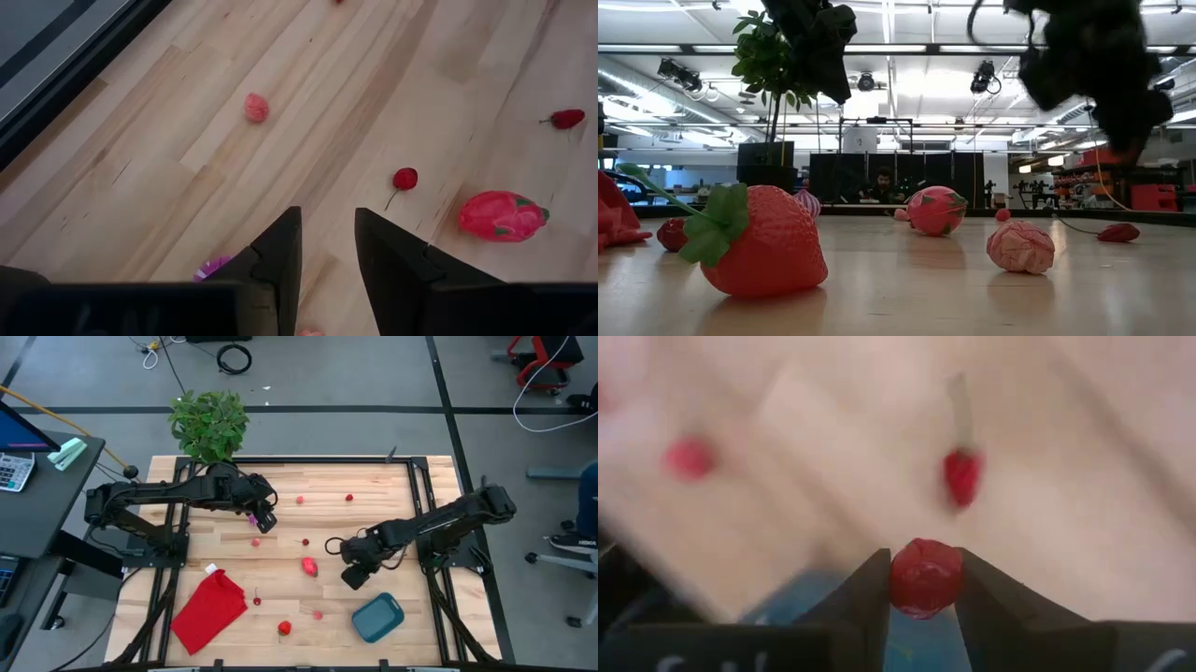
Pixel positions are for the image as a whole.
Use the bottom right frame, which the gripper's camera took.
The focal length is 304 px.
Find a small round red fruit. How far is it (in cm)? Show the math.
Pixel: (925, 575)
Endpoints: (925, 540), (925, 618)
Span in pixels = 618 - 540 = 78 px
True span ≈ 2.3 cm
Depth = focal length × true span / span in pixels = 304 × 2.3 / 78 = 9.0 cm
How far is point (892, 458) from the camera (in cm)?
17.7
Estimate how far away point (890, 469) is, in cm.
18.0
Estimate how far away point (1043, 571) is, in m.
0.176
